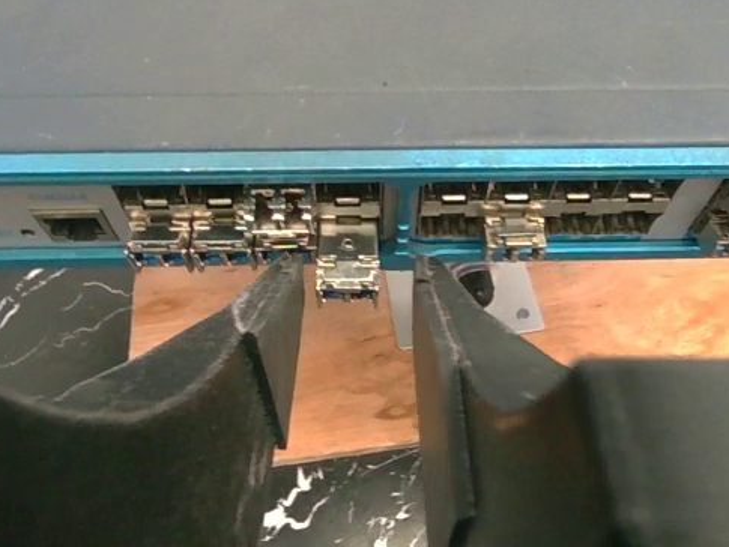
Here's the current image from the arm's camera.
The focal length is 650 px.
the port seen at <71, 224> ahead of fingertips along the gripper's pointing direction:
1.0 centimeters
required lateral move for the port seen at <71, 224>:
left
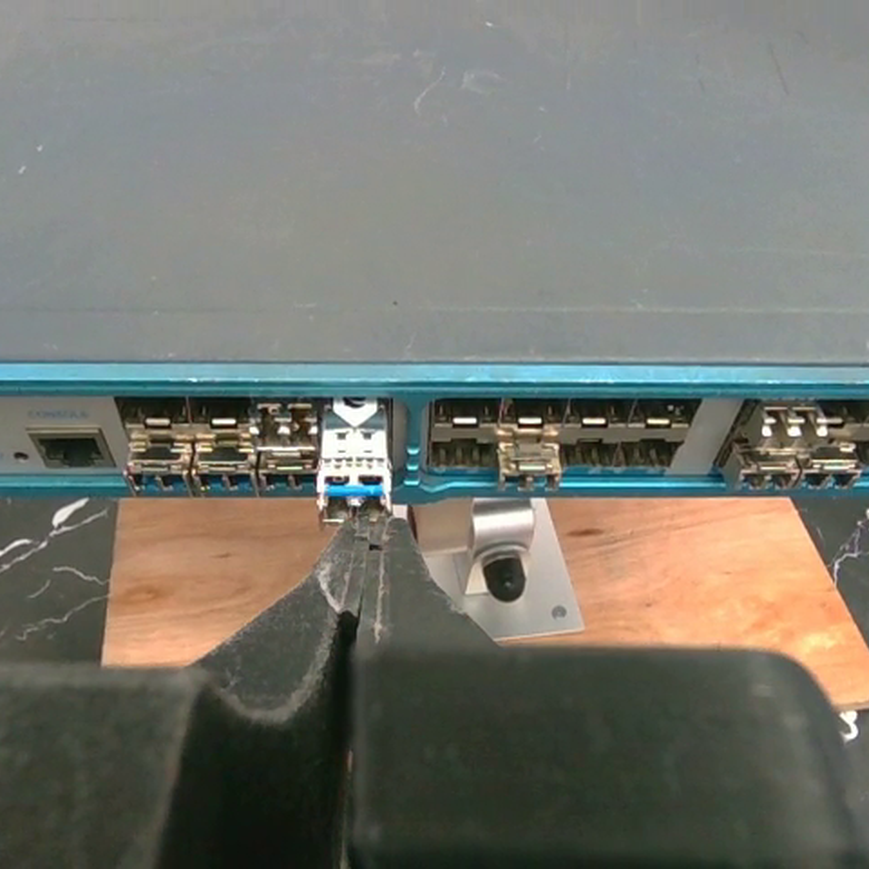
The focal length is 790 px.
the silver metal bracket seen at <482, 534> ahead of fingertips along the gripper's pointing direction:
14.8 centimeters
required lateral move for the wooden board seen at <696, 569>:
right
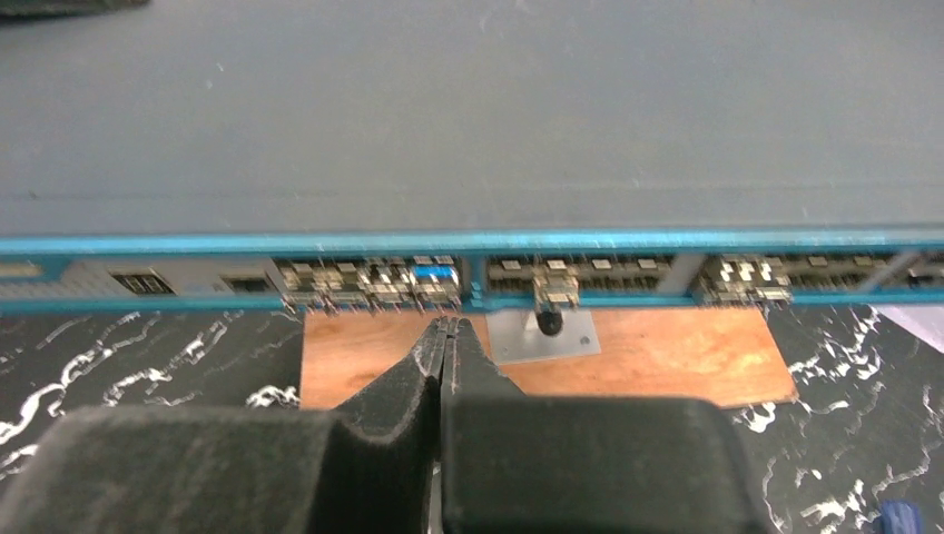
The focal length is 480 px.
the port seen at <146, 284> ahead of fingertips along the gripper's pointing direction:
1.9 centimeters
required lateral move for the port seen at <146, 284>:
left
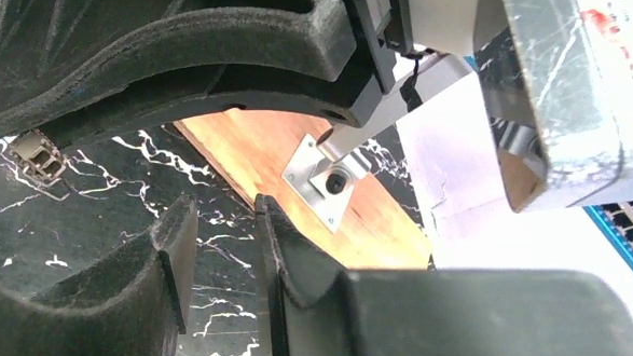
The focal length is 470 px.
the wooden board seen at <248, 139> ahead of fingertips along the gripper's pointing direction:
27.7 centimeters
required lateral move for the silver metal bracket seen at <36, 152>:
left
